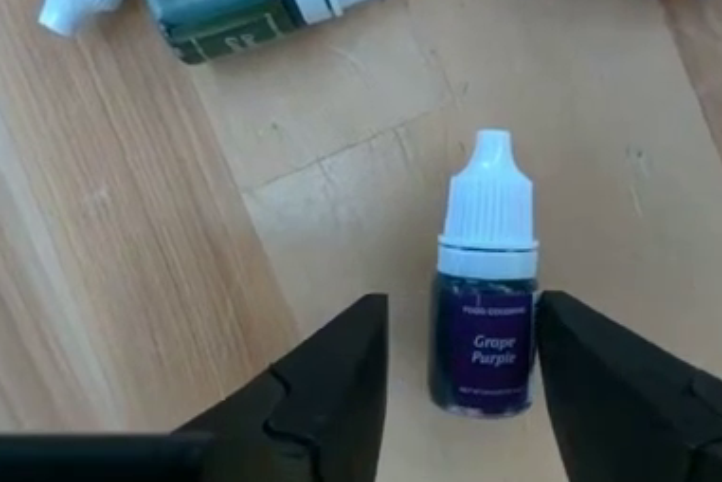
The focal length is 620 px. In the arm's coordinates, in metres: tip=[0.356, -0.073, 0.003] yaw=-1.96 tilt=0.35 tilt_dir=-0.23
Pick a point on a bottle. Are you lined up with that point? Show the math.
Bottle: pixel (486, 283)
Where the gripper would land: (468, 323)
Error right in the image ≈ 0.003 m
Error up in the image ≈ 0.008 m
Image right, in the arm's axes = (cos(yaw), sin(yaw)) = (cos(-1.96), sin(-1.96)) = (-0.379, -0.925)
Image up, in the arm's axes = (-sin(yaw), cos(yaw)) = (0.925, -0.379)
Move = error right × image right + error up × image up = 0.003 × (-0.379, -0.925) + 0.008 × (0.925, -0.379) = (0.006, -0.006) m
Target = tip + move = (0.356, -0.073) + (0.006, -0.006) = (0.362, -0.079) m
Distance to move = √(0.006² + (-0.006)²) = 0.008 m
Lined up (within 0.02 m)? 0.008 < 0.02, so yes
